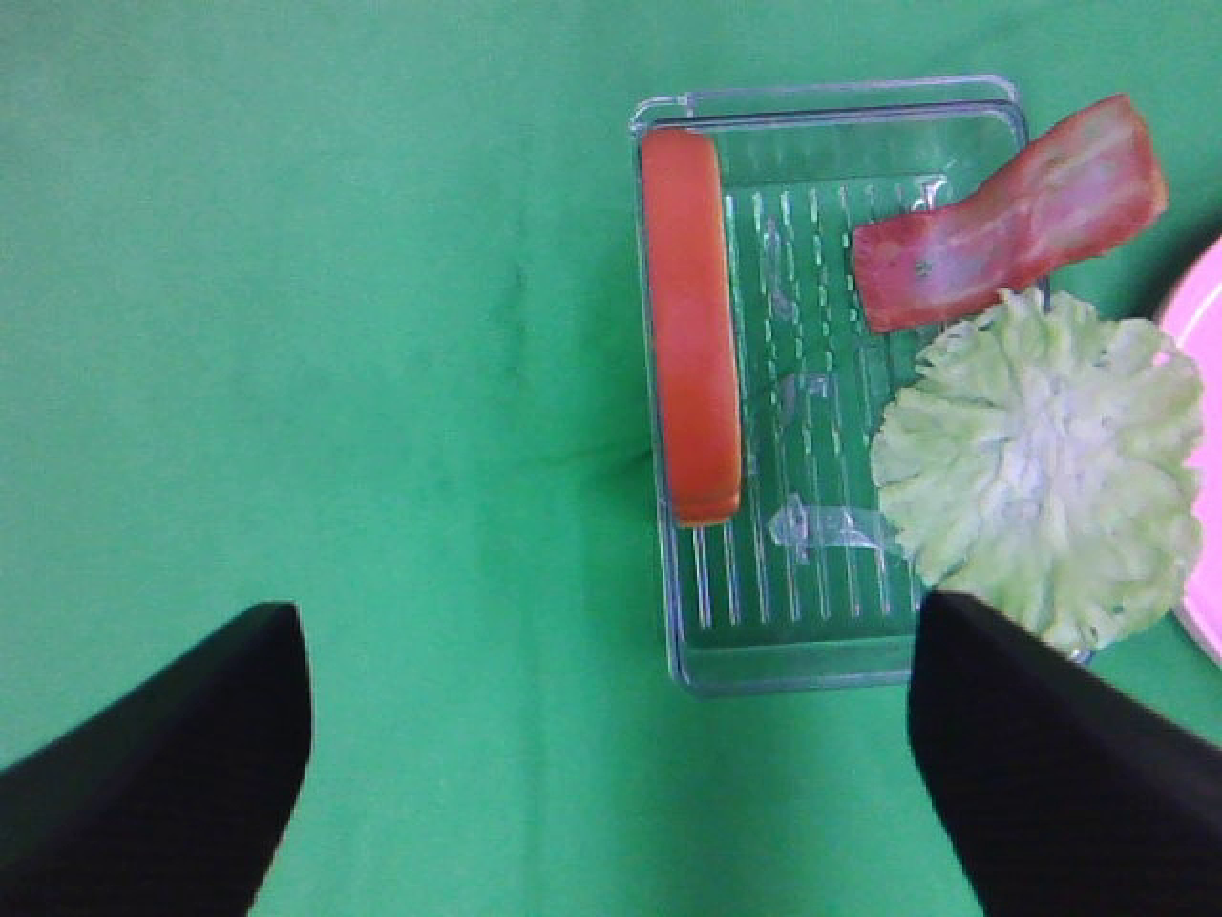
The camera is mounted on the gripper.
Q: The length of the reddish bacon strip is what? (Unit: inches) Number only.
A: 4.2
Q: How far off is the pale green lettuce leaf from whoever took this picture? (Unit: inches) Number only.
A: 12.3
